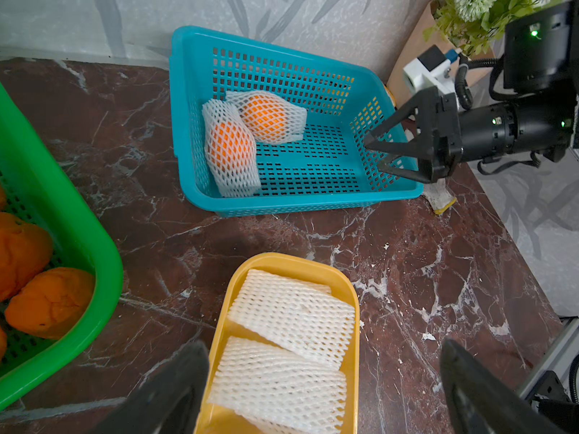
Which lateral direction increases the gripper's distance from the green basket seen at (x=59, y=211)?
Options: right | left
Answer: right
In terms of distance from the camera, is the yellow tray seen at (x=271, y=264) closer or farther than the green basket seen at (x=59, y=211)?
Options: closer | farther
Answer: farther
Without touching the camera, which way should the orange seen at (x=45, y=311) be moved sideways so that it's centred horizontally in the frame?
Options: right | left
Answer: right
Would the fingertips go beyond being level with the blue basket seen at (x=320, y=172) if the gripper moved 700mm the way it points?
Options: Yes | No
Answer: Yes
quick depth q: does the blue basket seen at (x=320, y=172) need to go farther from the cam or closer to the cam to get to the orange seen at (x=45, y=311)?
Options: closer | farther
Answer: closer
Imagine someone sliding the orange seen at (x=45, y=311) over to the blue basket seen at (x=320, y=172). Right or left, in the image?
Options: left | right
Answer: right
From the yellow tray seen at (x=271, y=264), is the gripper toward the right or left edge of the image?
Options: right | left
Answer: right
